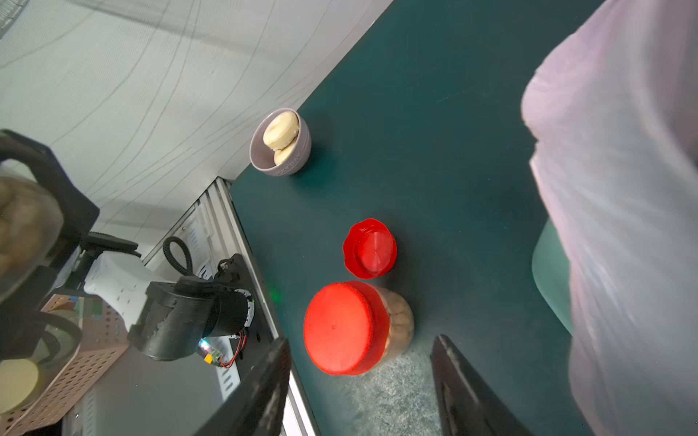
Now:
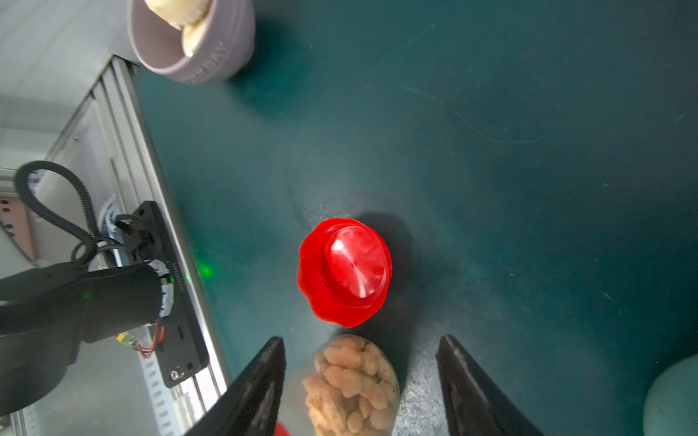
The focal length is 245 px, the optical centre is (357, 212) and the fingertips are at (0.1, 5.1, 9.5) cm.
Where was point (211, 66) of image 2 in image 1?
[292, 164]
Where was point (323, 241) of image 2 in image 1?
[356, 240]
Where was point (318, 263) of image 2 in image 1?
[354, 253]
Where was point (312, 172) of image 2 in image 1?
[345, 209]
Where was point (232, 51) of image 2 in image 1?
[301, 157]
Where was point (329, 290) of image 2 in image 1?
[361, 268]
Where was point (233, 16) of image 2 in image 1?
[305, 140]
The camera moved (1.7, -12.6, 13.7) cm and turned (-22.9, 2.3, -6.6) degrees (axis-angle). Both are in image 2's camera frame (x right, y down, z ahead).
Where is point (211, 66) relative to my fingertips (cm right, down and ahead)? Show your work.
Match in image 1: (292, 164)
Lens distortion: small
Without the rotation = (292, 164) rotated by (22.9, -2.3, 6.6) degrees = (281, 35)
Disparity in x = 281 − 211 = 70 px
Pixels from centre = 281 − 357 = -76 px
Depth = (focal length × move right − pixels from centre × move ahead) ÷ disparity = (245 × 1.7 − (-76) × 13.7) ÷ 70 = (416.5 − (-1041.2)) ÷ 70 = 1457.7 ÷ 70 = 20.8 cm
Right of the camera ≈ -12.4 cm
Down from the camera ≈ -11.5 cm
Offset = (right, down, depth) − fingertips = (-12.4, -11.5, 20.8) − (0.1, 5.1, 9.5) = (-12.5, -16.6, 11.3) cm
Would the fingertips close on that exact spot? no
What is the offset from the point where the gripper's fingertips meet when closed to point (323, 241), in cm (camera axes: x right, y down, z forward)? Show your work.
Match in image 1: (356, 240)
Lens distortion: small
Without the rotation = (356, 240) rotated by (22.9, -2.3, 6.6) degrees = (348, 139)
Disparity in y = 139 − 241 = -102 px
Pixels from centre = 139 − 212 = -73 px
Depth = (focal length × move down − pixels from centre × move ahead) ÷ disparity = (245 × (-12.6) − (-73) × 13.7) ÷ (-102) = (-3087 − (-1000.1)) ÷ (-102) = -2086.9 ÷ (-102) = 20.5 cm
Right of the camera = (x − centre x) × depth ÷ focal length = (323 − 357) × 20.5 ÷ 245 = -2.8 cm
Down from the camera = (y − centre y) × depth ÷ focal length = (241 − 212) × 20.5 ÷ 245 = 2.4 cm
Offset = (right, down, depth) − fingertips = (-2.8, 2.4, 20.5) − (0.1, 5.1, 9.5) = (-2.9, -2.7, 11.0) cm
Would the fingertips close on that exact spot? no
